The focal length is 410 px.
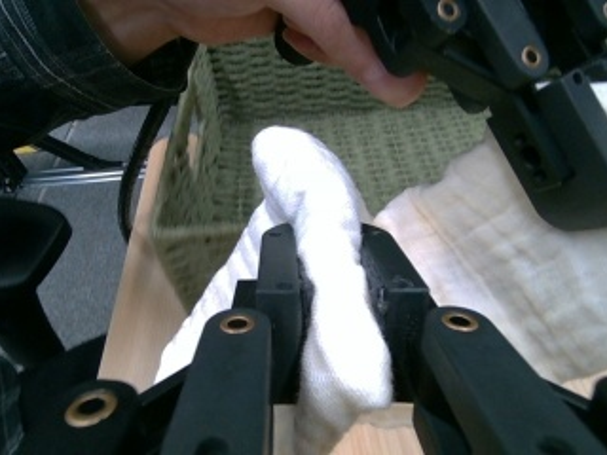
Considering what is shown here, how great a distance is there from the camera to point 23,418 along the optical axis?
329 millimetres

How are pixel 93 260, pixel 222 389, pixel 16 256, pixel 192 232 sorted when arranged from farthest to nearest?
pixel 93 260 → pixel 16 256 → pixel 192 232 → pixel 222 389

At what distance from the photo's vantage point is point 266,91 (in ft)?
1.485

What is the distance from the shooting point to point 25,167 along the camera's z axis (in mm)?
1416

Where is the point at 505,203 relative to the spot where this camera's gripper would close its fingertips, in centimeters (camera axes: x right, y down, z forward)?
(5.6, -1.4, 1.3)

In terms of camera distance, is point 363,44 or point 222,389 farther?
point 363,44

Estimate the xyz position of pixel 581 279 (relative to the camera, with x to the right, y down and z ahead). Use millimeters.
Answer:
(80, 15, 121)

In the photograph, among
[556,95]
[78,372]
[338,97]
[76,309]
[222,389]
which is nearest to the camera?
[222,389]

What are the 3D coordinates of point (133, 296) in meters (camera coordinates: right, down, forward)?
(-0.137, 0.056, 0.327)

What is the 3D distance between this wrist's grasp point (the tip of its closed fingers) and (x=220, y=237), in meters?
0.126

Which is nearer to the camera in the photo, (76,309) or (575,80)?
(575,80)

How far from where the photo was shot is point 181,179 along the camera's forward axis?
28.3 centimetres

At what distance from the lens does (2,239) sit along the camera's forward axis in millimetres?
323

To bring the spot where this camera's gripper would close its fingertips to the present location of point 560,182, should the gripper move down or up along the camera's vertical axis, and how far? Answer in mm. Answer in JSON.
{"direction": "up", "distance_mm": 18}

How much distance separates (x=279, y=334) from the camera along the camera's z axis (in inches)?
2.82

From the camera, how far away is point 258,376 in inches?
2.14

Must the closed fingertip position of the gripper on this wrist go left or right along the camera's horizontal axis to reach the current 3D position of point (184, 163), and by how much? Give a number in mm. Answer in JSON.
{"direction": "left", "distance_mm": 89}

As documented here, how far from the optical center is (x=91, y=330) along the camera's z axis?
40.80 inches

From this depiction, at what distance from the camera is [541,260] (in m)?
0.126

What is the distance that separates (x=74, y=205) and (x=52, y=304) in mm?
361

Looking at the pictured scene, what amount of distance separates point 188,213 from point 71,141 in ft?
4.744

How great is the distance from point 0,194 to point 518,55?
1.656 metres

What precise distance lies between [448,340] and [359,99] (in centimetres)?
44.1

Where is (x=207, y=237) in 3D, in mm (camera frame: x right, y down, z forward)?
(-53, 6, 227)

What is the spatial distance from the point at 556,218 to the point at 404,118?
14.20 inches

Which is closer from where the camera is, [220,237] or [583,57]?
[583,57]

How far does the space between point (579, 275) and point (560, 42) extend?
7.1cm
